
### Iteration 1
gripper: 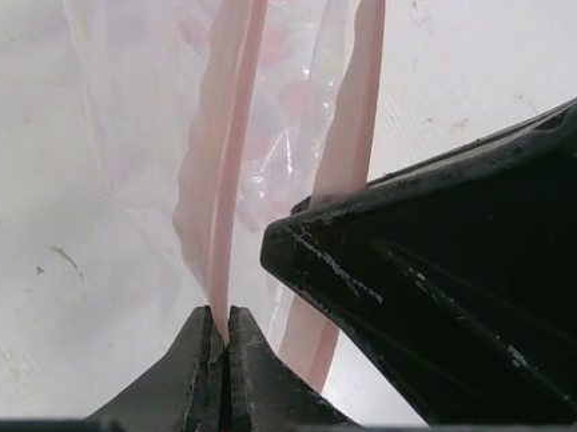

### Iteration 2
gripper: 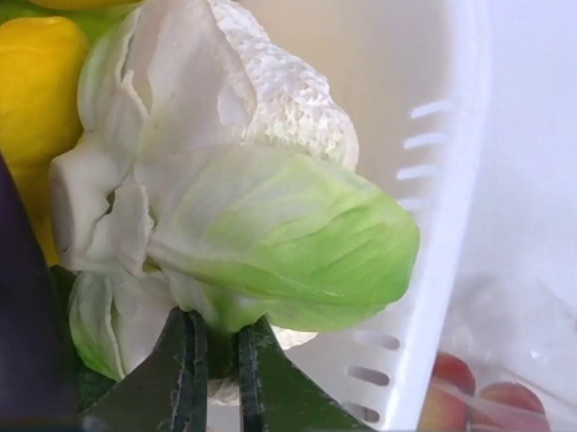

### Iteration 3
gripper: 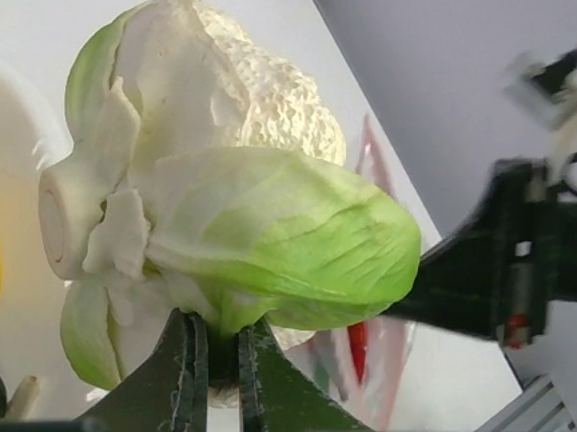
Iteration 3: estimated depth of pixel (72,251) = 14 cm.
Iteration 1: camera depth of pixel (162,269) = 35 cm.
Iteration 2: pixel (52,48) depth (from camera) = 16 cm.
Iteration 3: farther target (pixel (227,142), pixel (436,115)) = Pixel (436,115).
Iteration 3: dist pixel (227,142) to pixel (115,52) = 5 cm.
